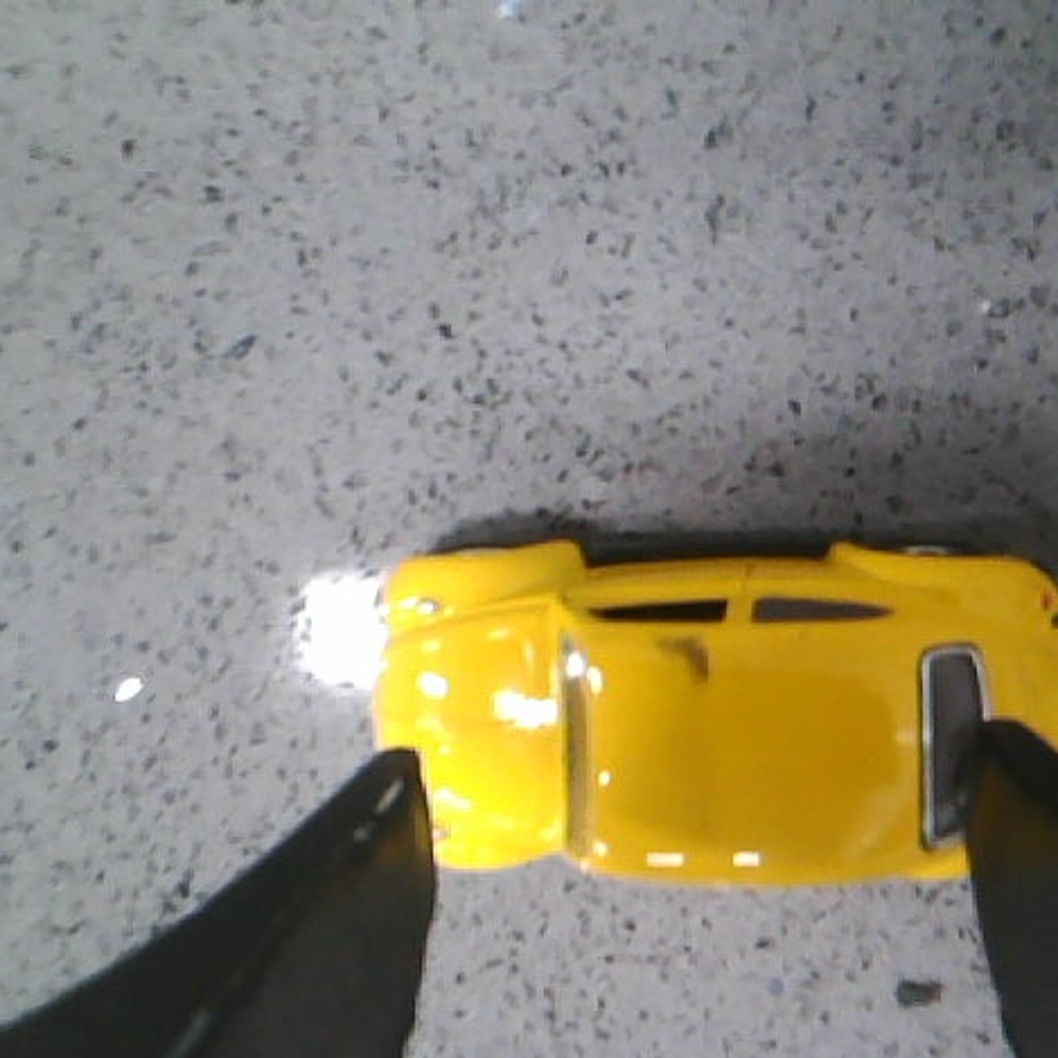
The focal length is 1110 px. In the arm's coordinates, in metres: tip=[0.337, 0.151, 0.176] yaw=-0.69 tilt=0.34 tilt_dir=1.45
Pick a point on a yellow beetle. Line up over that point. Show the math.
Yellow beetle: at (734, 720)
Where the gripper would land: (755, 748)
Gap right in the image: about -0.002 m
Gap up in the image: about 0.004 m
Image right, in the arm's axes = (cos(yaw), sin(yaw)) = (cos(-0.69), sin(-0.69)) = (0.771, -0.637)
Image up, in the arm's axes = (-sin(yaw), cos(yaw)) = (0.637, 0.771)
Move = gap right * image right + gap up * image up = -0.002 * (0.771, -0.637) + 0.004 * (0.637, 0.771) = (0.001, 0.004) m
New position = tip + move = (0.337, 0.151) + (0.001, 0.004) = (0.338, 0.155) m
Distance to move = sqrt(0.001^2 + 0.004^2) = 0.004 m
Lined up already (within 0.02 m)? 0.004 < 0.02, so yes
